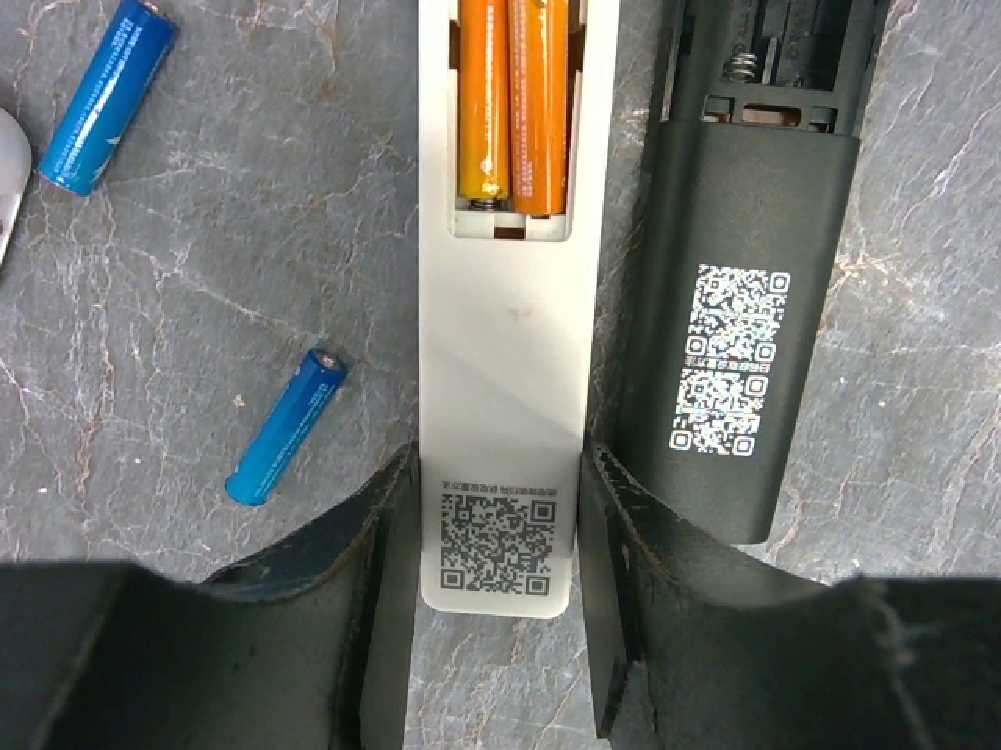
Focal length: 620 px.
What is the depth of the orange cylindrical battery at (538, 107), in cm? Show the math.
True size ≈ 1.0 cm
Opposite edges: (512, 107), (566, 107)
Apparent size = 566 − 512 = 54 px
Depth = focal length × true size ÷ apparent size = 620 × 1.0 ÷ 54 = 11.5 cm
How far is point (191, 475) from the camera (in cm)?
15.9
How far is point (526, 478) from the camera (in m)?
0.131
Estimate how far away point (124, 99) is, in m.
0.127
